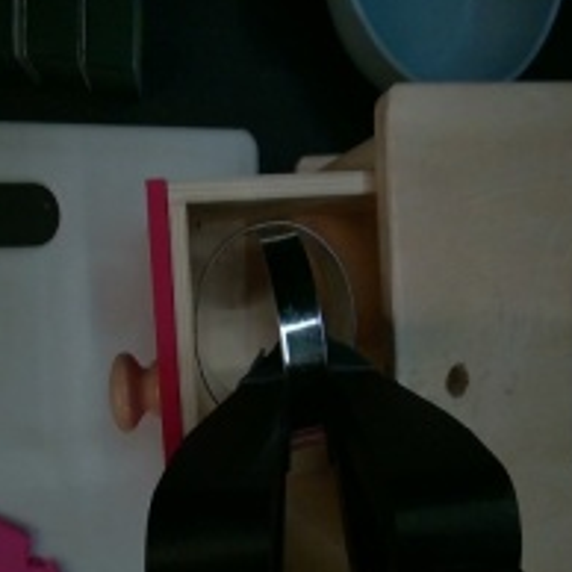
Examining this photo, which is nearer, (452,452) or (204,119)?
(452,452)

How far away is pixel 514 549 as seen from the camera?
7.1 centimetres

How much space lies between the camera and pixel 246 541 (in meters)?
0.069

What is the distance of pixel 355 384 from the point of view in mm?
107

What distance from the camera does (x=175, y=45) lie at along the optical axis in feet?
0.777

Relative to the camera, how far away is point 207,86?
0.241m

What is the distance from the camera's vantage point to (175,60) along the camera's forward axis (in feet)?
0.777

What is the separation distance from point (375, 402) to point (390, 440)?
0.014 meters

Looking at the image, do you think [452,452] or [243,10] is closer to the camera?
[452,452]

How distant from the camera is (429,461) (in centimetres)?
7.8

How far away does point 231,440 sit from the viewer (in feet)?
0.280

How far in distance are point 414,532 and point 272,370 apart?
0.053 metres

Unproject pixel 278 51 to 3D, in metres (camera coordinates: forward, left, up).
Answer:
(0.251, 0.004, 0.094)

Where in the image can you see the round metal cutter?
(281, 266)

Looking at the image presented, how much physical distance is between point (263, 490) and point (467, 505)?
1.25 inches

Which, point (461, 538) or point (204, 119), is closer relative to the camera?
point (461, 538)

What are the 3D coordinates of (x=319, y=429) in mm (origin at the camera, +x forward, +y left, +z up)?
(116, -9, -27)

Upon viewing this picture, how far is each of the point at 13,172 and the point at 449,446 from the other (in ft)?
0.704
